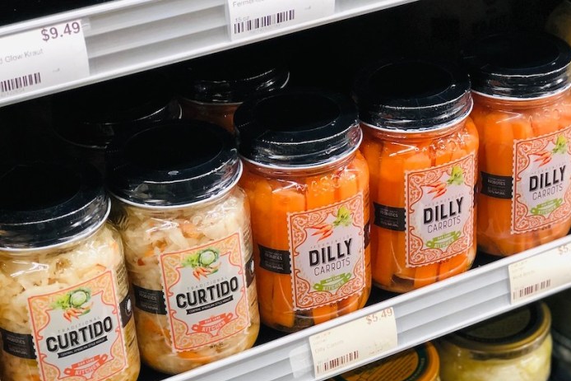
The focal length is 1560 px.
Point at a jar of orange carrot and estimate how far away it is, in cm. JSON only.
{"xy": [307, 206], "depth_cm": 96.7}
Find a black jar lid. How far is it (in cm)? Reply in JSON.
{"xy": [173, 164], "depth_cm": 93.7}
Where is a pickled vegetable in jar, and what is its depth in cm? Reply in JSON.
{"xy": [183, 242], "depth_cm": 94.0}
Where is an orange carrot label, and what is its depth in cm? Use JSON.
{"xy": [78, 335], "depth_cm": 92.9}
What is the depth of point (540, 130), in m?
1.037
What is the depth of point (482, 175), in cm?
106.2
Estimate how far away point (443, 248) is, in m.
1.045
